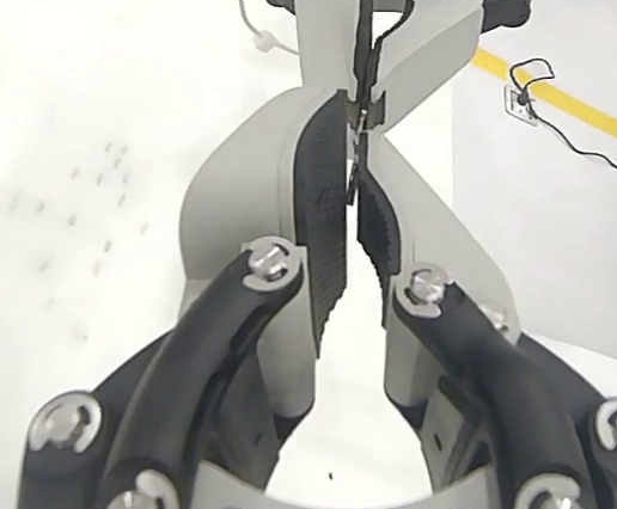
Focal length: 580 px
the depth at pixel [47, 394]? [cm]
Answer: Maybe 29.6 centimeters.
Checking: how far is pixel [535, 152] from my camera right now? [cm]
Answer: It's 171.3 centimeters away.
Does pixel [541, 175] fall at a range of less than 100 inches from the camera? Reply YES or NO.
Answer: YES
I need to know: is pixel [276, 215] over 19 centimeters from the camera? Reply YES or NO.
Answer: NO
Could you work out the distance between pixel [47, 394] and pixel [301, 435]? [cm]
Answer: Roughly 13.6 centimeters.
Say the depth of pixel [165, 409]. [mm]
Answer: 78 millimeters or so.
